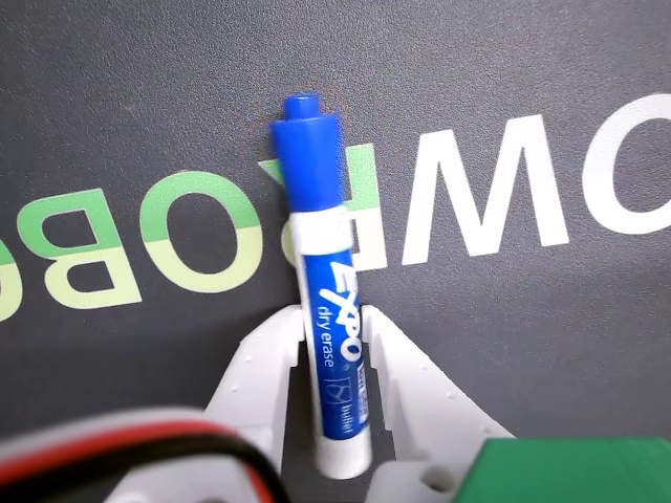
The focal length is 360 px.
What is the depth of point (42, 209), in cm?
11.5
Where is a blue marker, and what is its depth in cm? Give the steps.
Pixel: (327, 304)
Edge pixels: (300, 289), (357, 281)
Apparent size = sqrt((357 - 300)^2 + (289 - 281)^2) = 58 px
Actual size ≈ 1.7 cm
Distance from the camera = focal length * actual size / apparent size = 360 * 1.7 / 58 = 10.6 cm
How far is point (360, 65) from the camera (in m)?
0.098
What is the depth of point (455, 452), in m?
0.067
